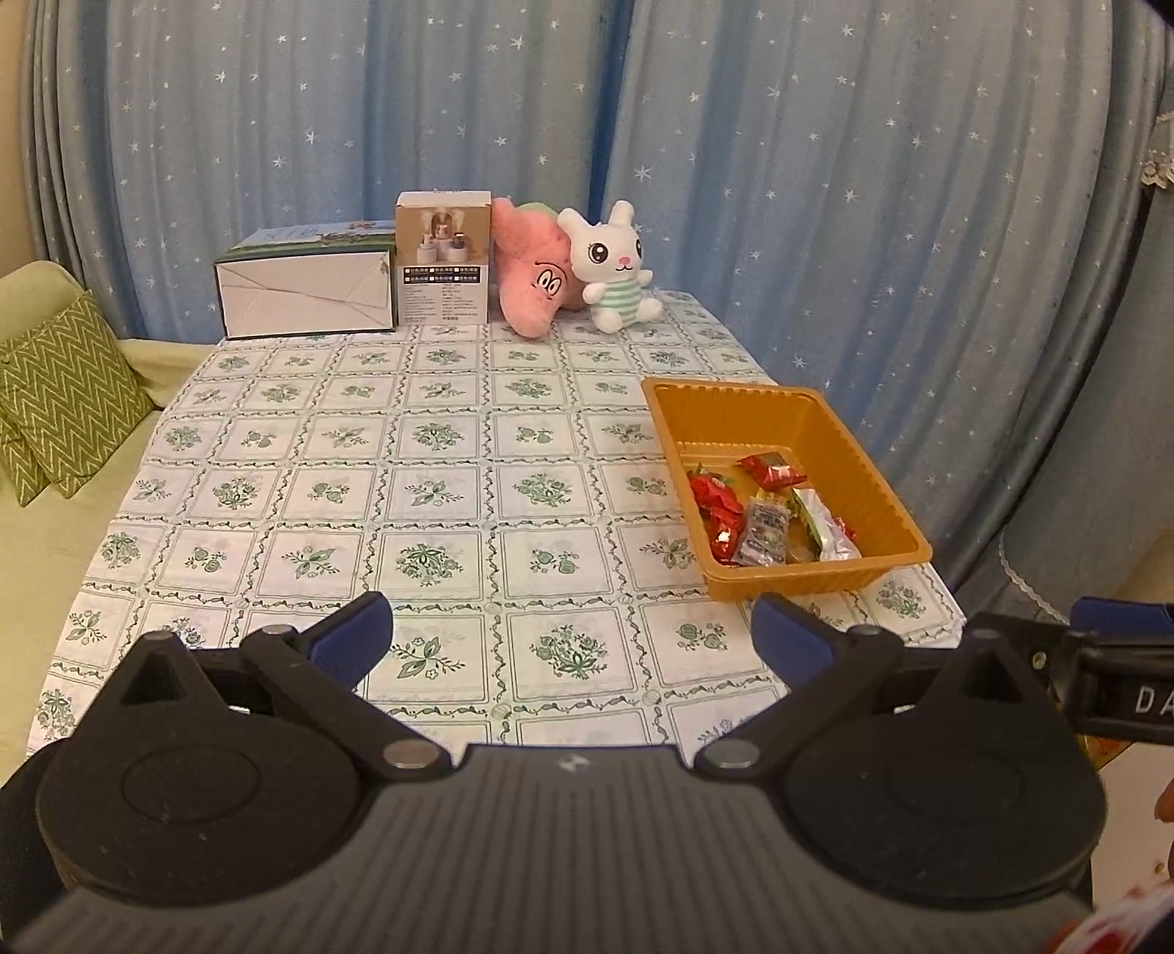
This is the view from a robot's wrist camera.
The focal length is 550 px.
Across, is the pink plush @ (532, 249) bigger than 2 inches? Return a boolean.
Answer: true
Which of these two is further from the camera: the white bunny plush @ (605, 253), the orange plastic tray?
Answer: the white bunny plush
Estimate the camera's range to the white box @ (295, 279).
Answer: 26.0 inches
Please report the distance between the lens and the pink plush @ (532, 249).
Answer: 29.2 inches
